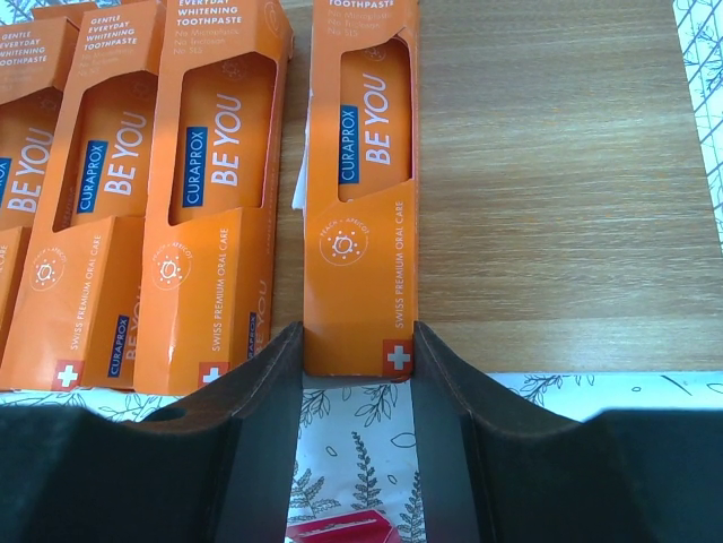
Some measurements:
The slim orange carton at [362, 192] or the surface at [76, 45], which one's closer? The slim orange carton at [362, 192]
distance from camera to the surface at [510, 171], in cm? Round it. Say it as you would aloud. Seventeen centimetres
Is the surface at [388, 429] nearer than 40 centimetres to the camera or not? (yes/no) Yes
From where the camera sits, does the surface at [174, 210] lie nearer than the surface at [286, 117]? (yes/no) Yes
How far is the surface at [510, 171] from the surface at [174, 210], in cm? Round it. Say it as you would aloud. Thirteen centimetres
